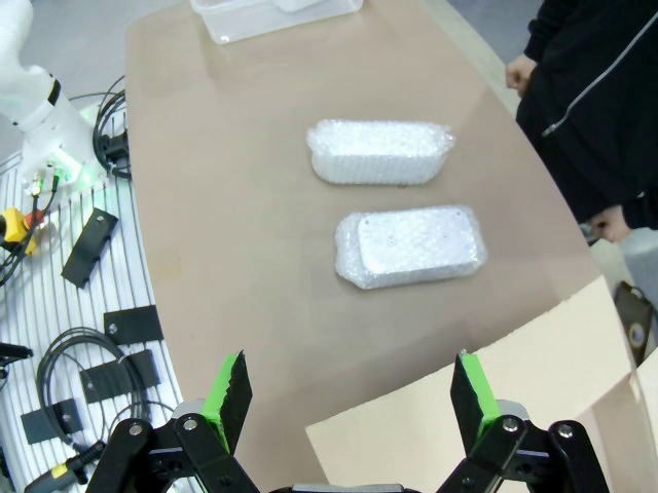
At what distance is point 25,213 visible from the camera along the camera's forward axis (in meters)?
0.642

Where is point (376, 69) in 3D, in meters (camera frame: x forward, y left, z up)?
(0.562, -0.078, 0.309)

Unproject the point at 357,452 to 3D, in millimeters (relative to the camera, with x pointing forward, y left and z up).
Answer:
(276, -23, -161)

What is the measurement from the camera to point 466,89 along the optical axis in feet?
1.817

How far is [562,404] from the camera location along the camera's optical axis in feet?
0.964

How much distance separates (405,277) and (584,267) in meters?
0.293

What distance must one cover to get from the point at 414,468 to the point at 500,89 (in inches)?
74.75

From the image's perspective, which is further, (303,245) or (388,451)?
(303,245)

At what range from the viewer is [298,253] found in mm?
458

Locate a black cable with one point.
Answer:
(73, 339)

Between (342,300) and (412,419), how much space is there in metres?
0.185

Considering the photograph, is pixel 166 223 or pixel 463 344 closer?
pixel 463 344

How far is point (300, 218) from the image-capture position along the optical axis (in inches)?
18.63

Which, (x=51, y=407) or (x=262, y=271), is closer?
(x=262, y=271)

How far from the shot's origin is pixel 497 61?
1.739 metres

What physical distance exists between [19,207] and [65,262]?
0.240 meters

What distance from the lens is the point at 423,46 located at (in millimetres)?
586

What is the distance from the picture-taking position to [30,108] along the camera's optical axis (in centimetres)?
45.5
